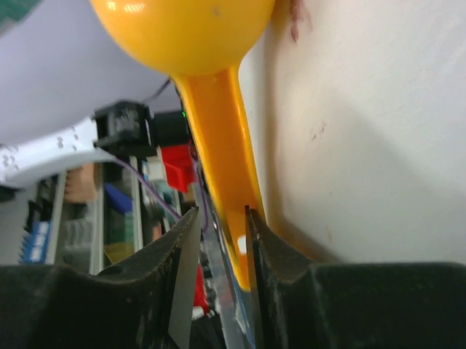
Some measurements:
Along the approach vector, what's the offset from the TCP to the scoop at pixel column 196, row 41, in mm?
about 6 mm
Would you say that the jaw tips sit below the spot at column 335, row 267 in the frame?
no
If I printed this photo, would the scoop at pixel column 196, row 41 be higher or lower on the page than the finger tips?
higher
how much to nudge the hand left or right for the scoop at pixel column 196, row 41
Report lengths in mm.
6 mm left
